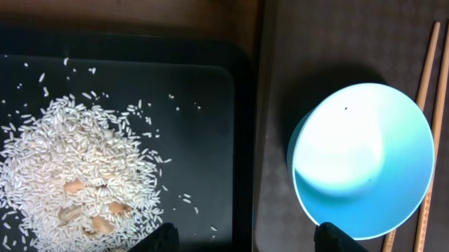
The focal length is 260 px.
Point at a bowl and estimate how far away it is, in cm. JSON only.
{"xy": [359, 157], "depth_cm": 24.4}
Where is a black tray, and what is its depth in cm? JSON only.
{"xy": [150, 67], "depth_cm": 20.2}
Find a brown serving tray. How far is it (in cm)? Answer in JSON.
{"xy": [340, 43], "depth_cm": 23.1}
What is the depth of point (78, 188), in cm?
19.5
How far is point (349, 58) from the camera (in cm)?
23.4
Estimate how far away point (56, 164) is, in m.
0.19
